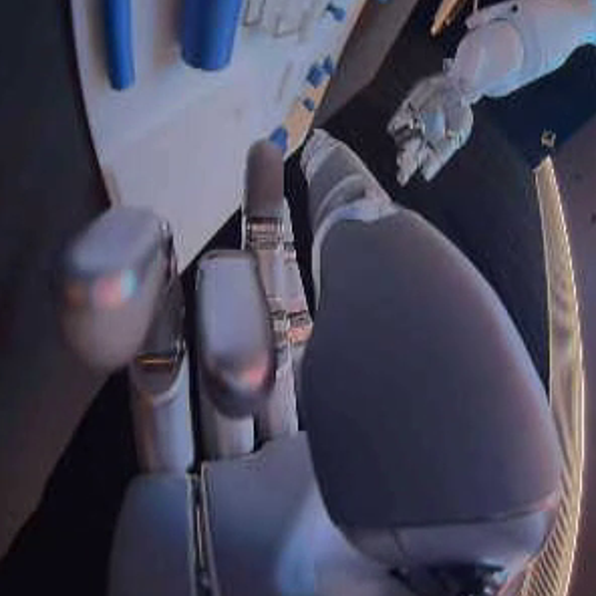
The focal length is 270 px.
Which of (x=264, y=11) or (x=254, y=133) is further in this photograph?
(x=254, y=133)

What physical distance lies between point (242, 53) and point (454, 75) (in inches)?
12.97

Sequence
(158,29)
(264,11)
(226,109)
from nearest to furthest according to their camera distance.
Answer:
(158,29), (264,11), (226,109)

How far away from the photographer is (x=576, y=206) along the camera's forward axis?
4.187ft

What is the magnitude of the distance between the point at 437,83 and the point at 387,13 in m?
0.204

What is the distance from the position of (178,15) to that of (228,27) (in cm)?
3.3

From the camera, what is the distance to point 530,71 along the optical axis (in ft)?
0.817

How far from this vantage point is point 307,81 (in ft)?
1.053

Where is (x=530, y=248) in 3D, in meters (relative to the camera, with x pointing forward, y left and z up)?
(1.414, -1.623, 0.249)

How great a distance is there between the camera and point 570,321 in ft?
4.007

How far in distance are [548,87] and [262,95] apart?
8.087 feet

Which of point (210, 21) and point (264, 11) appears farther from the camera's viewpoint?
point (264, 11)

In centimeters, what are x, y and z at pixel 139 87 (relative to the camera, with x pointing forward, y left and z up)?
(12.7, 9.8, 9.6)

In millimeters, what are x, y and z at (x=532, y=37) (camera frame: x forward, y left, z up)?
(221, -344, 314)

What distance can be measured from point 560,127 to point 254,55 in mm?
2675

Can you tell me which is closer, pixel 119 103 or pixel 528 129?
pixel 119 103

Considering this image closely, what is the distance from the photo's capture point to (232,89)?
206mm

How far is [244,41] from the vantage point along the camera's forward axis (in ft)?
0.573

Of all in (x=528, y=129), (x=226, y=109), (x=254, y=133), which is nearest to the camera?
(x=226, y=109)

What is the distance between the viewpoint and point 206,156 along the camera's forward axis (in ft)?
0.791

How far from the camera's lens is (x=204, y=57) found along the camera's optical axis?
125 mm

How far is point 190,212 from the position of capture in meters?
0.281

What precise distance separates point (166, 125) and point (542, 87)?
2567 millimetres
